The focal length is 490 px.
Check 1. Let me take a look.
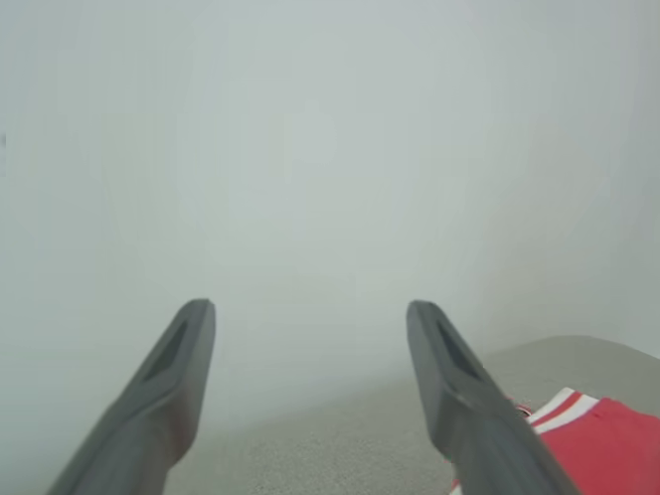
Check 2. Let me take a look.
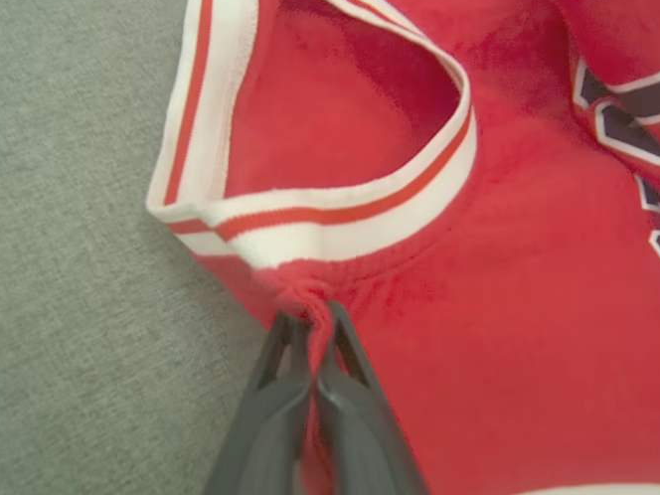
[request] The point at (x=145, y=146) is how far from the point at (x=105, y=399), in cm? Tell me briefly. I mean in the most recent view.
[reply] That's roughly 8.2 centimetres.
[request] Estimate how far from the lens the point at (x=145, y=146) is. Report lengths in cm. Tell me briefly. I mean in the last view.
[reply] About 15.3 centimetres from the camera.
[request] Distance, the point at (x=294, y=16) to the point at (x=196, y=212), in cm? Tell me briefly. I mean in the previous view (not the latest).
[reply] roughly 22.7 centimetres
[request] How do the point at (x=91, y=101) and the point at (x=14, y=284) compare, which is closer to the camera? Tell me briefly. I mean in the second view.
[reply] That would be the point at (x=14, y=284).
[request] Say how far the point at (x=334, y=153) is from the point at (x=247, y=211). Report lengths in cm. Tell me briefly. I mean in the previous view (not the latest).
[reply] Best guess: 12.6 centimetres.
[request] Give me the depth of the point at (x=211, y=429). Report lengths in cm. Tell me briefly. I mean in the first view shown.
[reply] It's roughly 56.2 centimetres from the lens.
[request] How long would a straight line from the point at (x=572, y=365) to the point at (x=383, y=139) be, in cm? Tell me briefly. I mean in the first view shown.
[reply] Looks like 37.0 centimetres.
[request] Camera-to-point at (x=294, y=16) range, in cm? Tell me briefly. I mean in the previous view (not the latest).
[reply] Depth: 52.0 centimetres.
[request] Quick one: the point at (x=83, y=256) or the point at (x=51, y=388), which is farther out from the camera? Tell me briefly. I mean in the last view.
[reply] Farther: the point at (x=83, y=256)
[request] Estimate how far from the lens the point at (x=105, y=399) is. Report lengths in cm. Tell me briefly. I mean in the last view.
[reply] Roughly 10.8 centimetres.
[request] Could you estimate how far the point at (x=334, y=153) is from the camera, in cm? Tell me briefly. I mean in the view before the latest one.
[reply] It's roughly 57.7 centimetres from the lens.
